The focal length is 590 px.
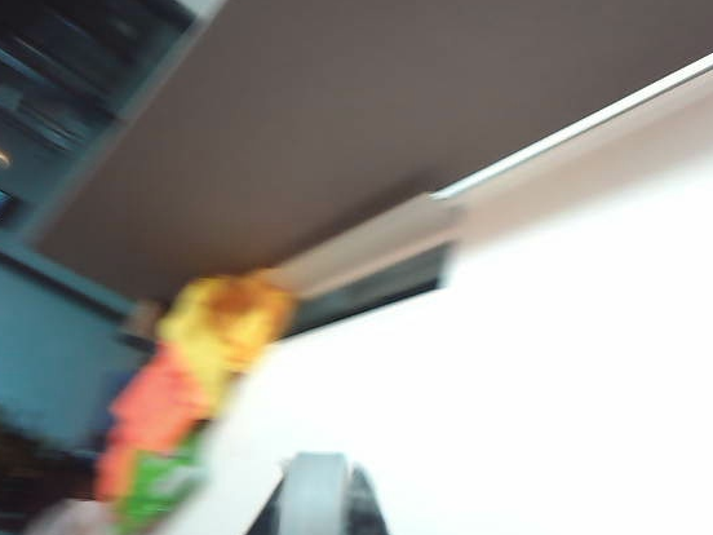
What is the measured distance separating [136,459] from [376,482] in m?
0.452

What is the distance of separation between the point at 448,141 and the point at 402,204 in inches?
5.12

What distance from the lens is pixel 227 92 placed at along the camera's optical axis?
0.645 meters

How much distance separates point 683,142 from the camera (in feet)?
1.559

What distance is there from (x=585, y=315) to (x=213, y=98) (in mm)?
454

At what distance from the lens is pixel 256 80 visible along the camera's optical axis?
2.031ft

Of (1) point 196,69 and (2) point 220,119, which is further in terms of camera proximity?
(2) point 220,119

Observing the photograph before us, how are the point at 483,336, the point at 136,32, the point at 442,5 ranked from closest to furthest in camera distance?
the point at 442,5 < the point at 483,336 < the point at 136,32

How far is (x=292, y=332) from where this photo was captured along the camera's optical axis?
2.820 feet

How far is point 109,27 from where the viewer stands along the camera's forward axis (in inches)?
181.42

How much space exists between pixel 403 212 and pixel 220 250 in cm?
37.4

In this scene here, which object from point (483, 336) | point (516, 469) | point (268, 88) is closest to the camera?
point (516, 469)

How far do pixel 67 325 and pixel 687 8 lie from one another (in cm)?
326.7

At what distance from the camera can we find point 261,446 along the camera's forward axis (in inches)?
29.73

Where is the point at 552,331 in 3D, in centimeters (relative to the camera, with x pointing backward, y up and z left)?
(-48.2, -5.3, -16.2)

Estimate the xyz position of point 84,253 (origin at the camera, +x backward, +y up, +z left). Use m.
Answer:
(-1.068, 0.025, 0.481)

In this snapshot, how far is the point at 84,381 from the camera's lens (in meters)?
3.116

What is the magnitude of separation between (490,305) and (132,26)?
4.949 m

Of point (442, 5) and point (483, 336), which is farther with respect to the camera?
point (483, 336)

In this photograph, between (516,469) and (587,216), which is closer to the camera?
(516,469)

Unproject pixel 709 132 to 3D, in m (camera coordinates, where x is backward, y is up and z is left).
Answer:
(-0.460, 0.108, -0.284)

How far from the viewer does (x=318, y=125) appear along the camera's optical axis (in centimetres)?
65.4

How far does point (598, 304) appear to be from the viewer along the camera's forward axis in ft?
1.506
